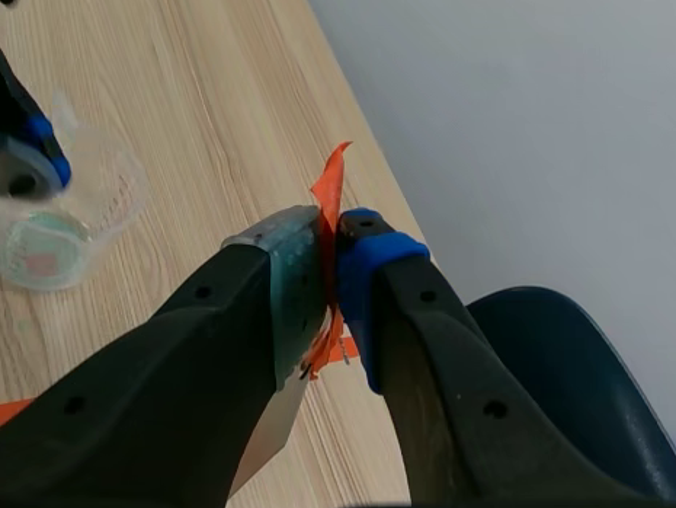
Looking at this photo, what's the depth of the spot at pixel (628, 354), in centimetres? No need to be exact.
The camera is 142 centimetres from the spot at pixel (628, 354).

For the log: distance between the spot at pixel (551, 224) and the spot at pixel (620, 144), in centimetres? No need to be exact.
Straight line: 23 centimetres.

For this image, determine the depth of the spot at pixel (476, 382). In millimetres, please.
I'd say 71 millimetres.

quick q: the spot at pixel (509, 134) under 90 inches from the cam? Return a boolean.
True

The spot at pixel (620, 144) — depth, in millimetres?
Roughly 983 millimetres from the viewpoint.

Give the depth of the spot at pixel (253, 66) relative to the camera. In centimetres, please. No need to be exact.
That's 65 centimetres.

